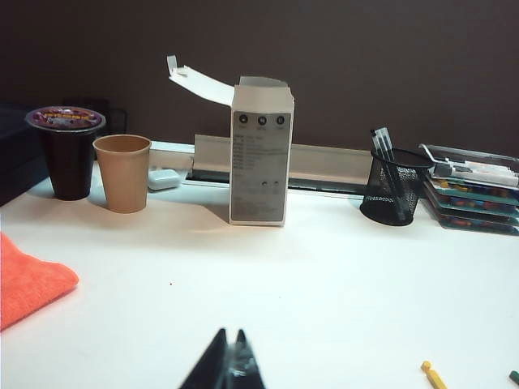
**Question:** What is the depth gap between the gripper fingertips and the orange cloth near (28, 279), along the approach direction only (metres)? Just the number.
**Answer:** 0.207

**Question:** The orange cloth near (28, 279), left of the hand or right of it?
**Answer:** left

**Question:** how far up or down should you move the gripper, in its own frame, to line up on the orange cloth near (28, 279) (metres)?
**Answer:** 0.167 down

